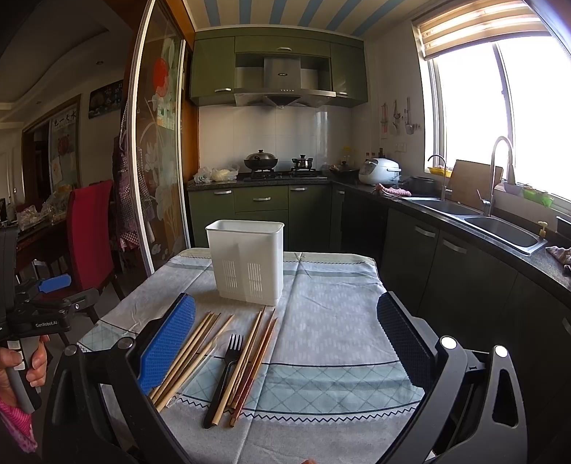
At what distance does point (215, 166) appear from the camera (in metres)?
2.283

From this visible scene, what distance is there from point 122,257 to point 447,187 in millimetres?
2842

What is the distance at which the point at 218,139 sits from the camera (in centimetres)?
219.9

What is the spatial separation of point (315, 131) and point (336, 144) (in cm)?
29.2

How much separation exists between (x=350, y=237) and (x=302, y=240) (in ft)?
1.876

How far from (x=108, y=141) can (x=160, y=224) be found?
1920 mm

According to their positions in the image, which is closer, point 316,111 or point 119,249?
point 119,249

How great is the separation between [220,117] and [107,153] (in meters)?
1.537

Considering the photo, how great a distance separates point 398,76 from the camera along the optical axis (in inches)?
57.58

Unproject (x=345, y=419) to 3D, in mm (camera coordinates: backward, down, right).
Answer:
(-197, 231, 75)

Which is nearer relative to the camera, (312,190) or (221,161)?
(312,190)

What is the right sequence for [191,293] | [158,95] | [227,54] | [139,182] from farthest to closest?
[227,54]
[158,95]
[139,182]
[191,293]

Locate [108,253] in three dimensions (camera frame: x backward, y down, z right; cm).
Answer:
(-109.8, 13.3, -113.1)

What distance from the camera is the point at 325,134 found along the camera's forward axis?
236.0 centimetres

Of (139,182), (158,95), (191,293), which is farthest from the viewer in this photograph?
(158,95)

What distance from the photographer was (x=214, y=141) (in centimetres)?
219.7

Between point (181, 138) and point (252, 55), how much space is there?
42.81 inches

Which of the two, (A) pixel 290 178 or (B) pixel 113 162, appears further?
(A) pixel 290 178

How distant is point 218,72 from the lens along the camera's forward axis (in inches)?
64.05

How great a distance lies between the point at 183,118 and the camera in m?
1.648

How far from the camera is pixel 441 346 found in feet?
0.197

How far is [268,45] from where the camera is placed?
1601 millimetres

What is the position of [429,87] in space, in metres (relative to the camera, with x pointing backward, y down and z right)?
(-1.235, -1.166, 1.157)
